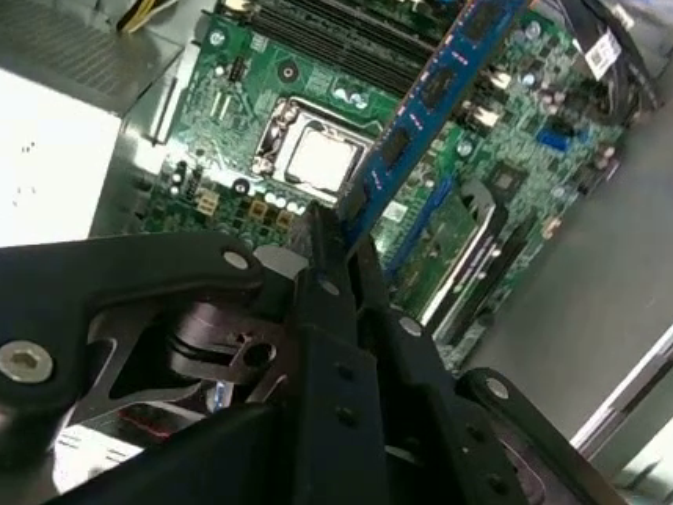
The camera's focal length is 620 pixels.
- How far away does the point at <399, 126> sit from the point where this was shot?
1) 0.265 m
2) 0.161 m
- 2
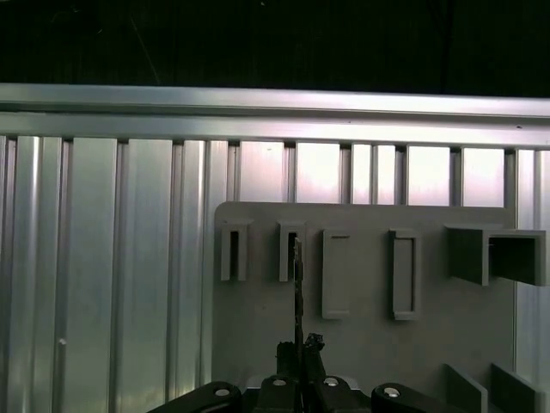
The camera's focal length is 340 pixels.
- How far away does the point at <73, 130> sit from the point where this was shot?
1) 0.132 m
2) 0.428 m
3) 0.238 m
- 3
